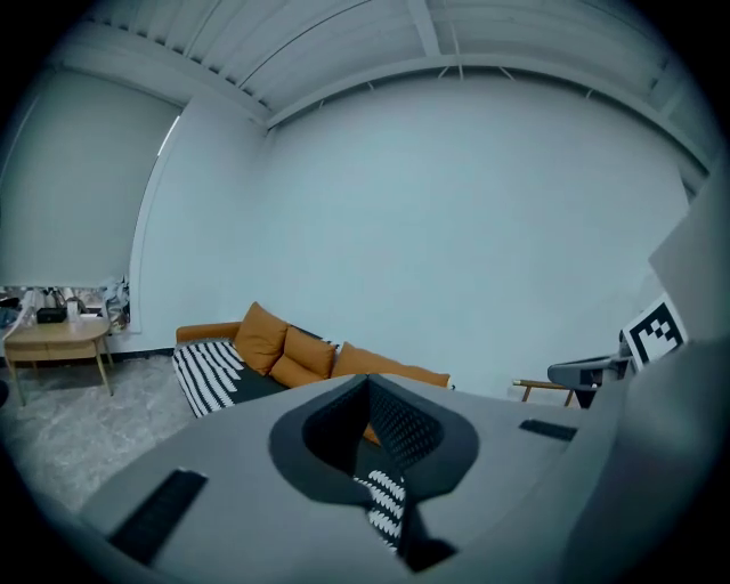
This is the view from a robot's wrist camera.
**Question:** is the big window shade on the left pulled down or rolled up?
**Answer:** it's pulled down, covering most of the window.

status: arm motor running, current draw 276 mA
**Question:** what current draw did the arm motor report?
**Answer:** the arm motor reported a current draw of 276 mA.

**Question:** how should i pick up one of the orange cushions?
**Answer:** grip it gently by an edge

**Question:** I'd like the distance from the camera to pixel (488,155). Tell me briefly.
**Answer:** 25.3 in or so.

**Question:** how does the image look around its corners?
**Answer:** the corners are black because of the round fisheye view.

**Question:** Tell me how far into the scene the sofa at (376,363) sits, measured from the camera. Tell me briefly.
**Answer:** The depth is 28.7 in.

